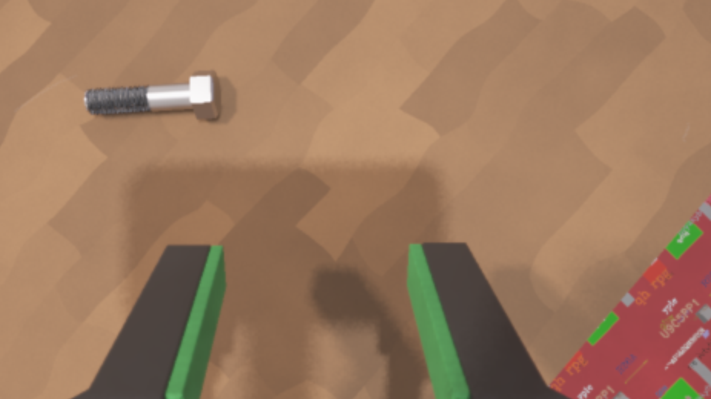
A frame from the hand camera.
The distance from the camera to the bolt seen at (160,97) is 17.5 cm.
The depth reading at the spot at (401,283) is 18.2 cm.
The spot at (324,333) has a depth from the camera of 18.0 cm.
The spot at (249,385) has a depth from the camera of 17.9 cm.
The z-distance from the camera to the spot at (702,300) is 82.7 cm.
